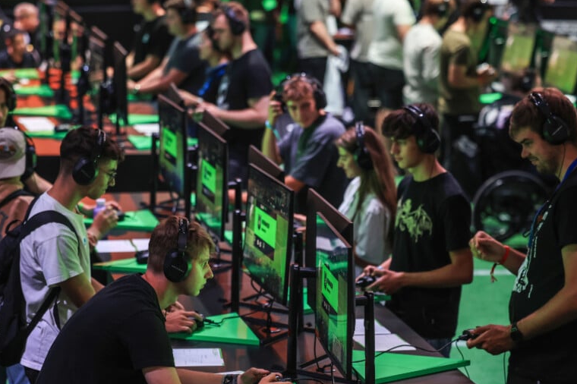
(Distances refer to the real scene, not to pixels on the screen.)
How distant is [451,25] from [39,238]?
33.6 feet

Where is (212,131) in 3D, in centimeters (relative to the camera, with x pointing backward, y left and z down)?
(-897, 36, -28)

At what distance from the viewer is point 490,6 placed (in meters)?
15.4

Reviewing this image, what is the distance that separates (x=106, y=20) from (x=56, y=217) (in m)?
15.8

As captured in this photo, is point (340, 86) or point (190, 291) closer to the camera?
point (190, 291)

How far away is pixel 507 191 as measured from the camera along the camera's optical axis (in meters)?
14.0

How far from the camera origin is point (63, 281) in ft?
22.2

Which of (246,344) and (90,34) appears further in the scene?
(90,34)

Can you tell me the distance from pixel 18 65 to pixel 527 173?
6.26 meters

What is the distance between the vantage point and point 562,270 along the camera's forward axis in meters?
6.41

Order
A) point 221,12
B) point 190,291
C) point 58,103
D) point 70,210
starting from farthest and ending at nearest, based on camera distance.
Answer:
1. point 58,103
2. point 221,12
3. point 70,210
4. point 190,291

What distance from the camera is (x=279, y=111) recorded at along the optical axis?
36.9 ft

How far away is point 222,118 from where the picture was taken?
40.8 feet

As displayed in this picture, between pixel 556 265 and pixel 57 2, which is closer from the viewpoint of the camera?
pixel 556 265

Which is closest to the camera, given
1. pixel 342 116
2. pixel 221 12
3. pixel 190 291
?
pixel 190 291

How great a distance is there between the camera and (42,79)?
17694 mm

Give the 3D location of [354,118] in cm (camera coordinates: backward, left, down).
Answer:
(-1923, -67, -74)

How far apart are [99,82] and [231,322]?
20.8ft

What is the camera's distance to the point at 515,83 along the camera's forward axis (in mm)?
14644

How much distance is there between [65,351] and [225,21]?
23.7 feet

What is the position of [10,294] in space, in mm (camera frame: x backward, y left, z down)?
(-7006, 1017, 376)

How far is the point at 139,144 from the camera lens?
13.1 metres

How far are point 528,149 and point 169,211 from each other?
15.2 feet
